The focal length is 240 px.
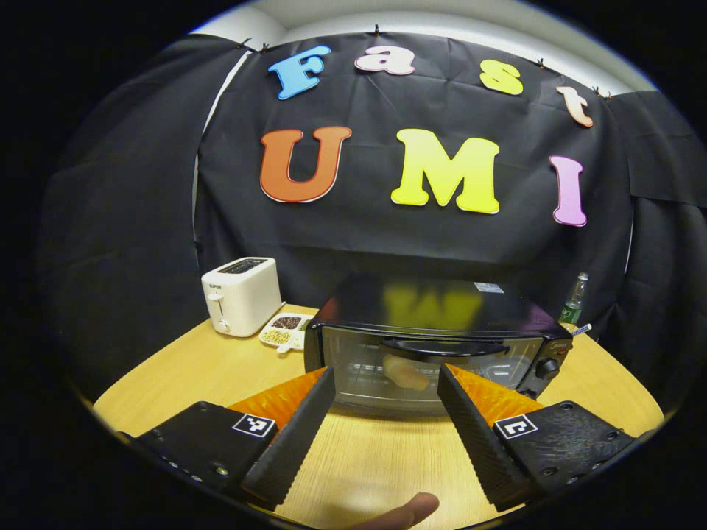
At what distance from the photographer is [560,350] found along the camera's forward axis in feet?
0.552

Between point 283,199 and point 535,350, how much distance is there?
2.327 ft

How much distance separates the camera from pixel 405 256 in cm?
63.9

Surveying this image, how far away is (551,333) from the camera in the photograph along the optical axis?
0.577ft

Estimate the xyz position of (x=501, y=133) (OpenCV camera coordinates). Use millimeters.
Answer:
(452, -495, 532)

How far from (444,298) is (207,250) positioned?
2.609ft

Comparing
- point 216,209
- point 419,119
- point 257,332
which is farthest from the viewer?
point 216,209

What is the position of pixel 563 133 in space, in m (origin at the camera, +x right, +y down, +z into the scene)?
(0.724, -0.570, 0.456)

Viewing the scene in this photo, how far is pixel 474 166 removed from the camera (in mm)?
565

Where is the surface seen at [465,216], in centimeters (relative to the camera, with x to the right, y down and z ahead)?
(30.9, -15.7, 59.0)

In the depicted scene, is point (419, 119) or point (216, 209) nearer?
point (419, 119)

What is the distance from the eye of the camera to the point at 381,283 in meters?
0.352

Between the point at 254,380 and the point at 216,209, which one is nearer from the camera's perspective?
the point at 254,380

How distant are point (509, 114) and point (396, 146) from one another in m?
0.452

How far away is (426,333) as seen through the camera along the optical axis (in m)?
0.204

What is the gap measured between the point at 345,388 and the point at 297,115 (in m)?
0.828

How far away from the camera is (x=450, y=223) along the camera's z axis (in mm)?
602

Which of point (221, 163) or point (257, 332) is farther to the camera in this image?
point (221, 163)

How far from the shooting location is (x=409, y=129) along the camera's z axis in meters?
0.578

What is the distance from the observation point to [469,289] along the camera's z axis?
1.077 ft

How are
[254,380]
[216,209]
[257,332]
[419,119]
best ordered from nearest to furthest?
[254,380]
[257,332]
[419,119]
[216,209]

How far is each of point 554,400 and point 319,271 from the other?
682 mm

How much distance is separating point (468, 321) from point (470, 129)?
26.84 inches
